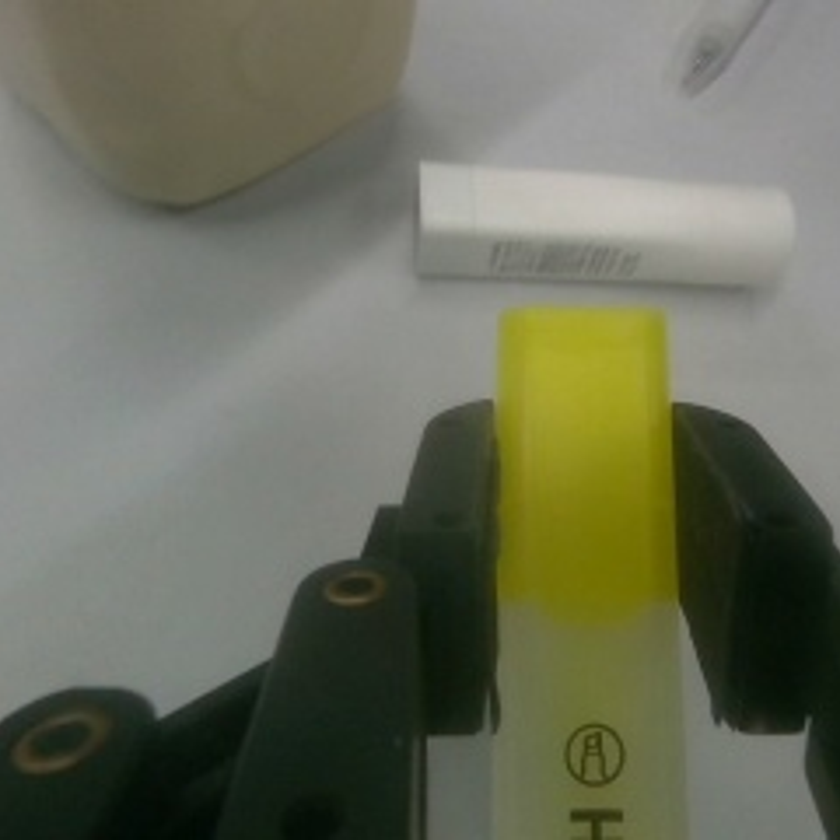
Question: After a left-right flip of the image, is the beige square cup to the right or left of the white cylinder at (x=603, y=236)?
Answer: Right.

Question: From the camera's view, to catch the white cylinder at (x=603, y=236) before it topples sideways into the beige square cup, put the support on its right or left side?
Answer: Left.

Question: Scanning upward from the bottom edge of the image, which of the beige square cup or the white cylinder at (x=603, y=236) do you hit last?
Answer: The beige square cup.

